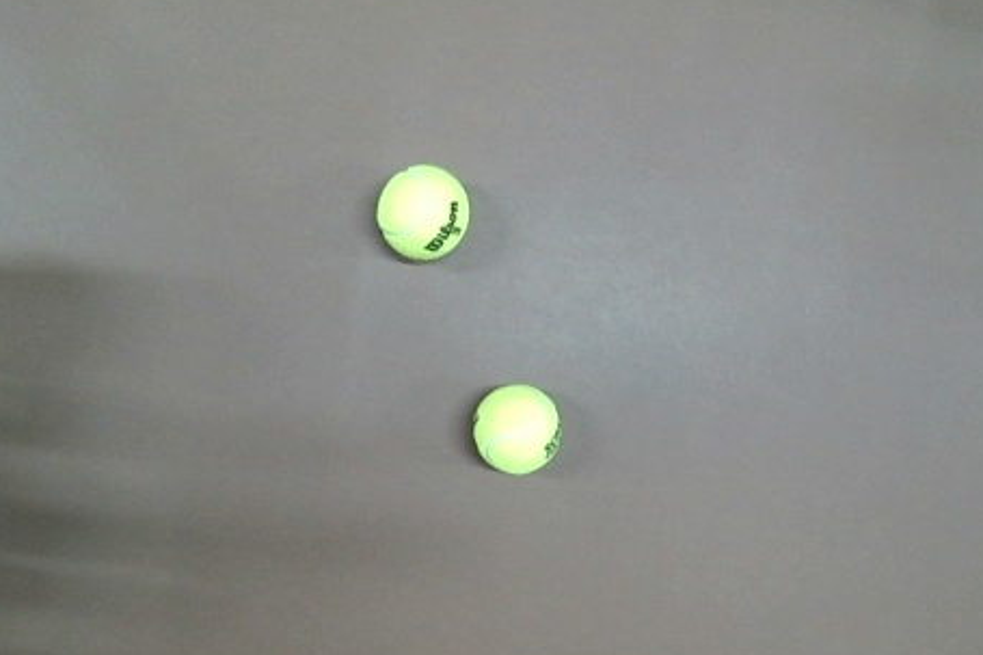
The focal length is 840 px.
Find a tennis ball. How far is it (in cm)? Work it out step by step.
Position in the image: (424, 204)
Opposite edges: (390, 179), (456, 245)
Span in pixels = sqrt((456 - 390)^2 + (245 - 179)^2) = 93 px
True span ≈ 6.6 cm
Distance from the camera = focal length * true span / span in pixels = 840 * 6.6 / 93 = 59.6 cm
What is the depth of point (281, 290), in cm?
64.7
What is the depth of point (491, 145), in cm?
66.0
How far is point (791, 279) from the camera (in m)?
0.698
